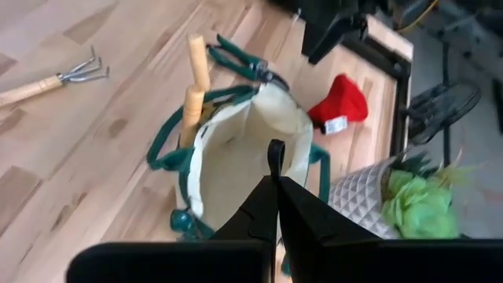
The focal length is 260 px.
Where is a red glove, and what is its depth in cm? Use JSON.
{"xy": [344, 103], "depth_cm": 46.1}
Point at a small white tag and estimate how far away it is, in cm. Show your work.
Position in the image: (335, 125)
Edges: (325, 129), (346, 121)
Span in the image = sqrt((346 - 325)^2 + (129 - 121)^2) = 22 px
True span ≈ 4.0 cm
Depth = focal length * true span / span in the image = 260 * 4.0 / 22 = 47.3 cm
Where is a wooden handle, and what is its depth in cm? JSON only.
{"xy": [37, 87], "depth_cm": 33.5}
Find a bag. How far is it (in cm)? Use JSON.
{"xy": [221, 166], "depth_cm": 39.8}
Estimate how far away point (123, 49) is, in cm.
41.0
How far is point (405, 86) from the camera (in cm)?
64.1
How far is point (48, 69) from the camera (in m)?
0.357
